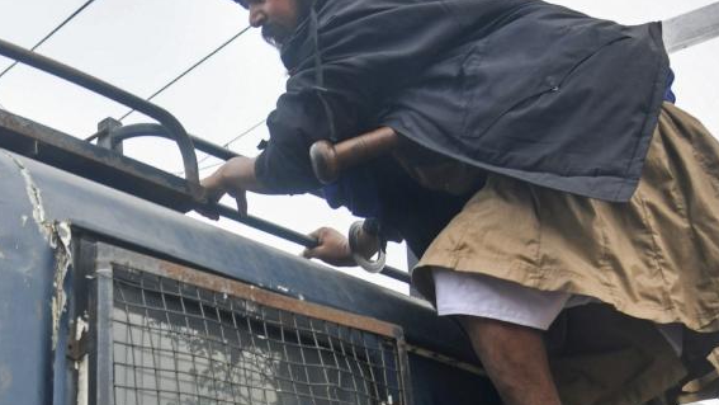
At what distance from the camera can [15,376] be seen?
2.05 m

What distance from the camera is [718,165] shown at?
2883 mm

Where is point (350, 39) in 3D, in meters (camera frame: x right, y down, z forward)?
(-0.02, -0.30, 2.71)

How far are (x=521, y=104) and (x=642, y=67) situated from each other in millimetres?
262

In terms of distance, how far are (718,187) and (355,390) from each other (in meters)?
0.91

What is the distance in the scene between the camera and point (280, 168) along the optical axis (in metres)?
2.74

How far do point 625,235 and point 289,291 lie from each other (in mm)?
641

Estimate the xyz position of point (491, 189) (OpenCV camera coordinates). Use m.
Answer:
(0.25, -0.02, 2.66)

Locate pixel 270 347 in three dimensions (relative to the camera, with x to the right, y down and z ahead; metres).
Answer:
(-0.15, 0.24, 2.38)

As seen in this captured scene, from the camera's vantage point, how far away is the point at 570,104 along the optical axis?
261 cm

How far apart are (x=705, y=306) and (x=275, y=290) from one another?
83 centimetres

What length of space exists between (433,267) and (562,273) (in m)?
0.24

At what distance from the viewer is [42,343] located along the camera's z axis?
2.11m

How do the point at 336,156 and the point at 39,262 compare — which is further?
the point at 336,156

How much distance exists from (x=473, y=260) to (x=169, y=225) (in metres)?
0.54

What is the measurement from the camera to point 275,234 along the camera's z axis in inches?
113

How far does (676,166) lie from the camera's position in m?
2.84

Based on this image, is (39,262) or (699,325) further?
(699,325)

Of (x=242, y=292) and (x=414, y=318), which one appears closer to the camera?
(x=242, y=292)

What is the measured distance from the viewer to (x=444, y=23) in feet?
8.95

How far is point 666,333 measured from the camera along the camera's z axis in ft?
8.96
